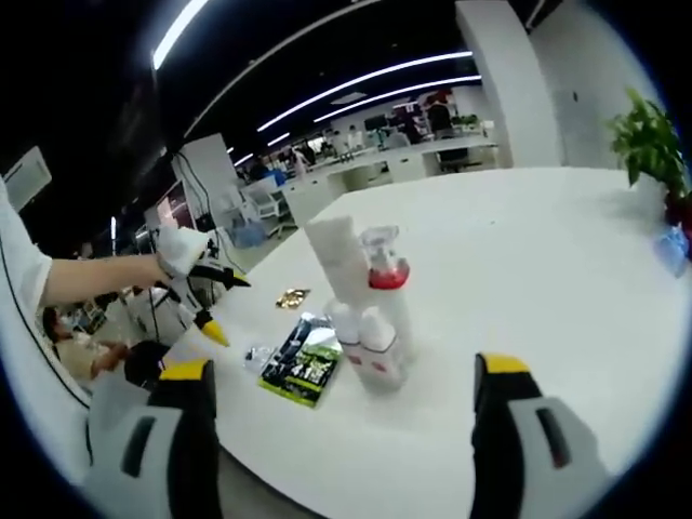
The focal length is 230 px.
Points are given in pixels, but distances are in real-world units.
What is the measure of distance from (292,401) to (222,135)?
5380 mm

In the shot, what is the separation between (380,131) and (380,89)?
1.184 meters

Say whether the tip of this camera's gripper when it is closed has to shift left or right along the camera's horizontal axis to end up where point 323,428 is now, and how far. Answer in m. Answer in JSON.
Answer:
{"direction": "left", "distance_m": 0.034}

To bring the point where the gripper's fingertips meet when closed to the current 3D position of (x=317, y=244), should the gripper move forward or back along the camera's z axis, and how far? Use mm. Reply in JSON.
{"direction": "forward", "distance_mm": 112}

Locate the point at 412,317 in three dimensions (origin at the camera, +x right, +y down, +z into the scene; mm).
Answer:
(102, 87, 318)

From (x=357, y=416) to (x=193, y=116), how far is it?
4615mm

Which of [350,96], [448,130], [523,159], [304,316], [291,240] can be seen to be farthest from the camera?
[350,96]

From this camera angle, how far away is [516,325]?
224 mm

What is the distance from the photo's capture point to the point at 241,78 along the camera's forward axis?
2296mm

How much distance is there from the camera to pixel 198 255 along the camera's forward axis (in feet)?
0.968

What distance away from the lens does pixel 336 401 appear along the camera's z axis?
0.235m

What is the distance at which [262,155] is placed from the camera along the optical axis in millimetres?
4855

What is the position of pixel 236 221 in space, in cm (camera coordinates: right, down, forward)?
(-194.2, -68.3, 374.4)

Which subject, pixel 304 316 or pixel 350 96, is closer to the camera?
pixel 304 316

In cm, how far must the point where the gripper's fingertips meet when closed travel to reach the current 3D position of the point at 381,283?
9.1

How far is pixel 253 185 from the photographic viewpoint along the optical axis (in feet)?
11.004

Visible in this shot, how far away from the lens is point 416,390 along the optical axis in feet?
0.702

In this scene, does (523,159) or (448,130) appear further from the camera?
(448,130)

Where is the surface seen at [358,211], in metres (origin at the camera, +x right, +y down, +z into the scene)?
(0.056, -0.184, 0.864)

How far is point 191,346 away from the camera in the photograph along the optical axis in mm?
429

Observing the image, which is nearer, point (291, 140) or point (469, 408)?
point (469, 408)

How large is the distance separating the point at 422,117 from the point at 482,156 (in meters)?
1.654

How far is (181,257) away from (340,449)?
32.4cm

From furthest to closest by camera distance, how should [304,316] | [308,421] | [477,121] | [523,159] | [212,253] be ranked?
[477,121] → [523,159] → [212,253] → [304,316] → [308,421]

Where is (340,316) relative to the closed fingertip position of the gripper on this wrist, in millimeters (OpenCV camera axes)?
(-15, -2, 78)

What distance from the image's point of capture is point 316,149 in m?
5.005

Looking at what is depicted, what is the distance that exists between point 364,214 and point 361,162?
2178 mm
